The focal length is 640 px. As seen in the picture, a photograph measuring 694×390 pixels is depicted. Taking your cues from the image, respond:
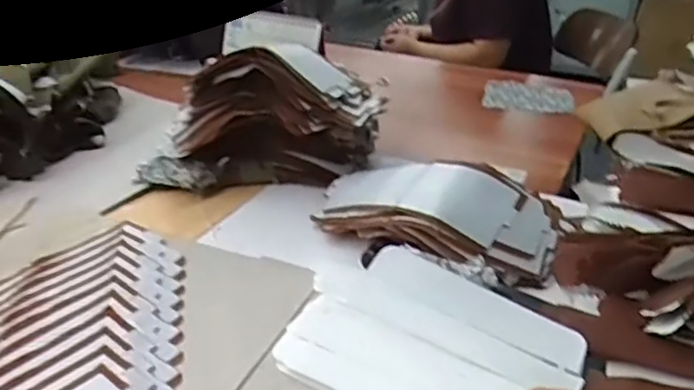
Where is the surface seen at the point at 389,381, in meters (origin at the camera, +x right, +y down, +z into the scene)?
(0.037, 0.163, 0.557)

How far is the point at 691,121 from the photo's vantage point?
1027 millimetres

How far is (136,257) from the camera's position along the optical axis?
0.725 meters

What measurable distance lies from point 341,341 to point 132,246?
0.294 metres

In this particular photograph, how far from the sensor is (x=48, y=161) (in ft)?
3.039

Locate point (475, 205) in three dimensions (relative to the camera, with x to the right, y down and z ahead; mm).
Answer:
(152, 13, 754)

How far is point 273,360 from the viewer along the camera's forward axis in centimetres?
58.5

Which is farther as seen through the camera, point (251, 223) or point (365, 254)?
point (251, 223)

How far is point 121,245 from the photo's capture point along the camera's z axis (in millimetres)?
740

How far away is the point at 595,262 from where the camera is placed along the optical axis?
64.7 centimetres

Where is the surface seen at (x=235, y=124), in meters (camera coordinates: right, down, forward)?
(-0.150, -0.095, 0.856)

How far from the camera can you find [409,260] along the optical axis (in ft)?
2.109

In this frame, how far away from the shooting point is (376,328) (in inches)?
23.98

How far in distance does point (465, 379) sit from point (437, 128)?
1.416m

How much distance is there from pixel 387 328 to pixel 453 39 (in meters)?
1.379

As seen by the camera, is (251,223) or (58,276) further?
(251,223)

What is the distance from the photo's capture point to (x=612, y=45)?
1822 millimetres

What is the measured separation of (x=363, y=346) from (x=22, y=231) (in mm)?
439

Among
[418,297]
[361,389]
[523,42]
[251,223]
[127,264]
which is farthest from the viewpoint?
[523,42]

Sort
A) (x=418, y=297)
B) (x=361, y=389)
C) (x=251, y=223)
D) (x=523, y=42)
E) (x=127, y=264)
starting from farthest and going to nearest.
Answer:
(x=523, y=42) → (x=251, y=223) → (x=127, y=264) → (x=418, y=297) → (x=361, y=389)

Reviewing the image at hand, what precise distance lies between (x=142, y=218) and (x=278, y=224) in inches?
6.74

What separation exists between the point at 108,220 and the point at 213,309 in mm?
227

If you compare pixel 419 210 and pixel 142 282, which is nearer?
pixel 142 282
